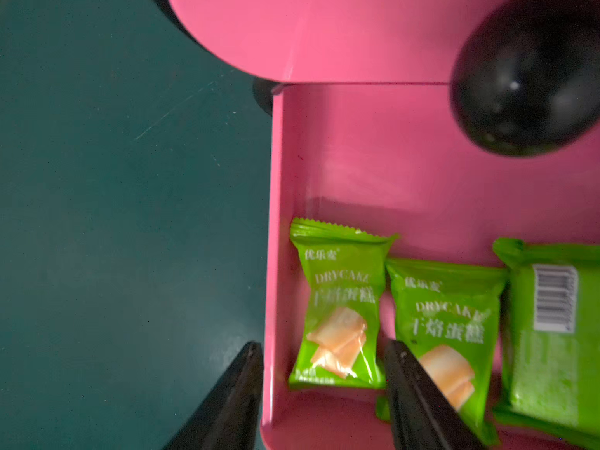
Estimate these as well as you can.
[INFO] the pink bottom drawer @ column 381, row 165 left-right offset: right 3.5 centimetres
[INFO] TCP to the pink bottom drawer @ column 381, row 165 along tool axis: 8.0 centimetres
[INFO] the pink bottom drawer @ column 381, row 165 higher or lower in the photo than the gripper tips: higher
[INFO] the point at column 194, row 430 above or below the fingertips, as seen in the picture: below
